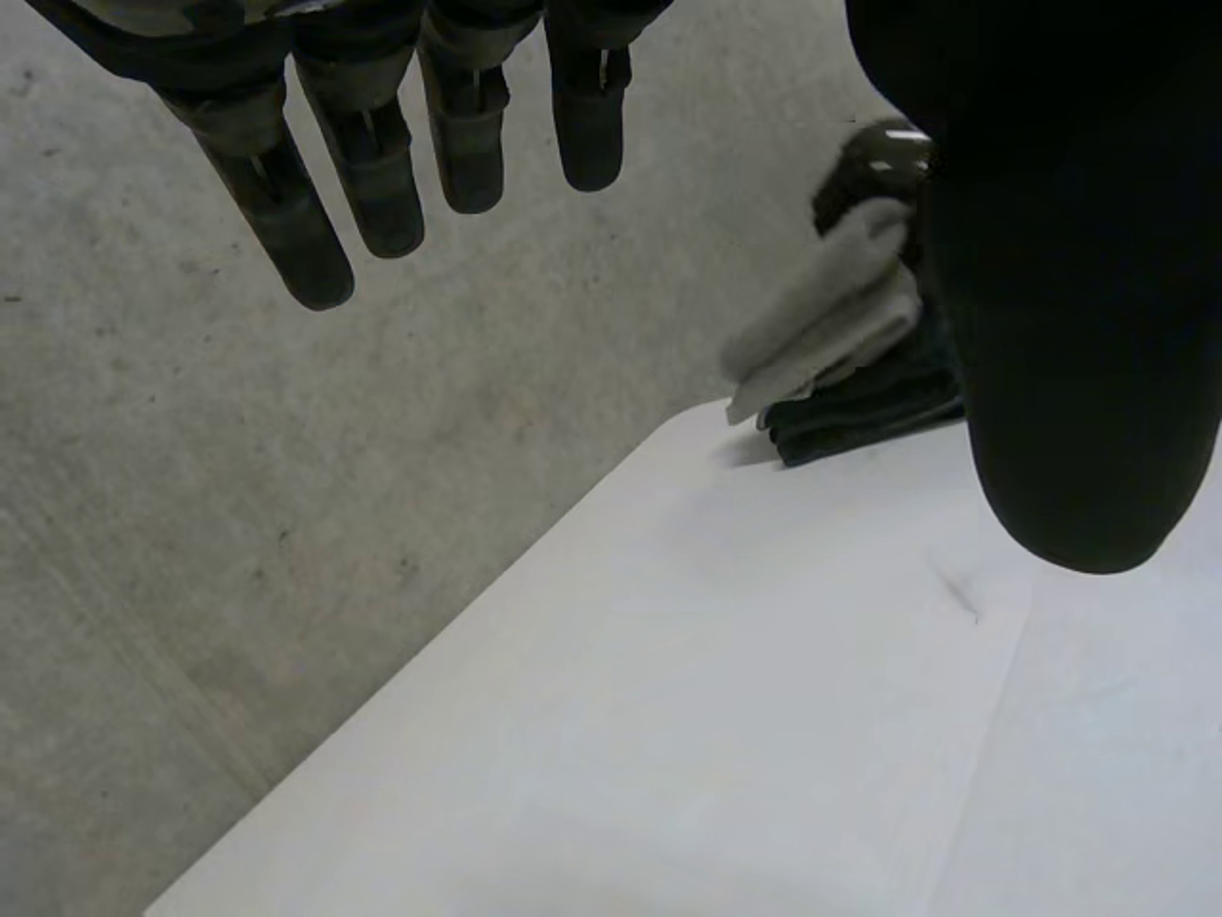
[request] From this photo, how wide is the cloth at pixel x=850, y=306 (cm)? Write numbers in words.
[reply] Nine centimetres.
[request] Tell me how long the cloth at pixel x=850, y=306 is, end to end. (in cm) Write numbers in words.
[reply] Twenty-one centimetres.
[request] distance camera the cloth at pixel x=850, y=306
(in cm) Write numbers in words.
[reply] Fifty-seven centimetres.
